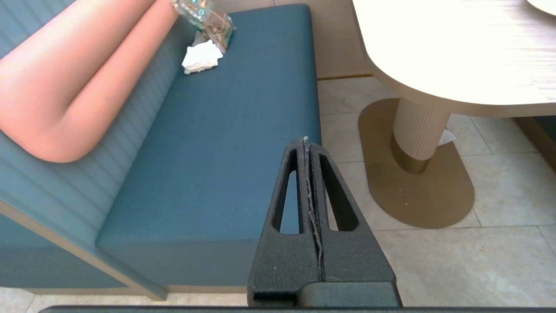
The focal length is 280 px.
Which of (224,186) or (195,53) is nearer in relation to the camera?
(224,186)

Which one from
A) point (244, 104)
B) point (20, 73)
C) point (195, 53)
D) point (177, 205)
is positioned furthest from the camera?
point (195, 53)

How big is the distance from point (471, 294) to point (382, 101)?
0.923 meters

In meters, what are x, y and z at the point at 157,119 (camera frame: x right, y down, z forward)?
(-0.357, -0.125, 0.842)

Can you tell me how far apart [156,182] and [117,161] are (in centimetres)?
11.3

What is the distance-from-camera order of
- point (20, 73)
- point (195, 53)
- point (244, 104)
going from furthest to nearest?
point (195, 53) > point (244, 104) > point (20, 73)

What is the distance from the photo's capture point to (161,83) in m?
0.911

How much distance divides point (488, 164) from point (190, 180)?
115.0cm

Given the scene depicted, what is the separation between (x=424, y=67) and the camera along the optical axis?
1.269 ft

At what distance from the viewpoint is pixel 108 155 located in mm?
653

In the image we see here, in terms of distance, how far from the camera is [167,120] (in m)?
0.830

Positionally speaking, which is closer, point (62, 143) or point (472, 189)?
point (62, 143)

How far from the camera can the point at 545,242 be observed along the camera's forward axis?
35.53 inches

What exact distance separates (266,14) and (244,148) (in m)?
0.801

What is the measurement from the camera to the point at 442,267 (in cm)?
88.9

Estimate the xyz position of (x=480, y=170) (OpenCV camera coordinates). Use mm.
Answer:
(807, 35, 1105)

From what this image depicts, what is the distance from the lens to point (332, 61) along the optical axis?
1.559m

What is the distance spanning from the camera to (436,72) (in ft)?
1.236

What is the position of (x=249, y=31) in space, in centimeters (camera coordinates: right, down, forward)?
(-10.9, -53.2, 114.8)

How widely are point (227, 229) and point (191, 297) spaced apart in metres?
0.497

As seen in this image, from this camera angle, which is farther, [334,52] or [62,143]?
[334,52]

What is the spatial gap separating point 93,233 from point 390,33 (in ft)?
2.254

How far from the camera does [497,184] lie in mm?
1056
